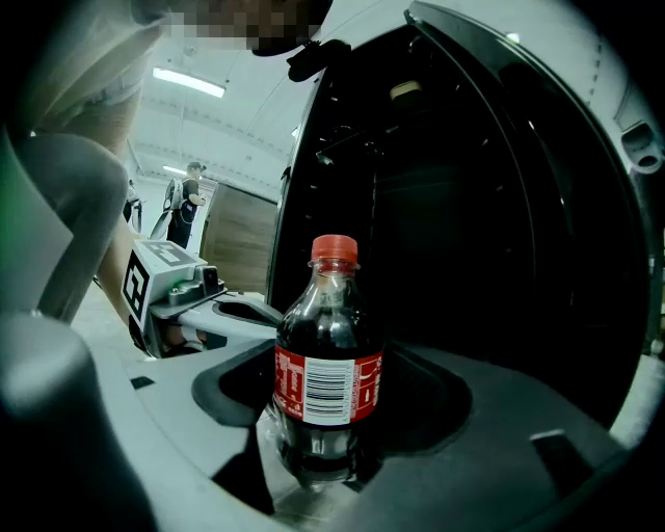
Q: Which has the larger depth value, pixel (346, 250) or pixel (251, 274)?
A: pixel (251, 274)
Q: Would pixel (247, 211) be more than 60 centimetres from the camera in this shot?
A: yes
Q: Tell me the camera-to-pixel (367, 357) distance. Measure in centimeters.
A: 5.4 centimetres
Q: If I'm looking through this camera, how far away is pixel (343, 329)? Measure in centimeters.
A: 5.5 centimetres
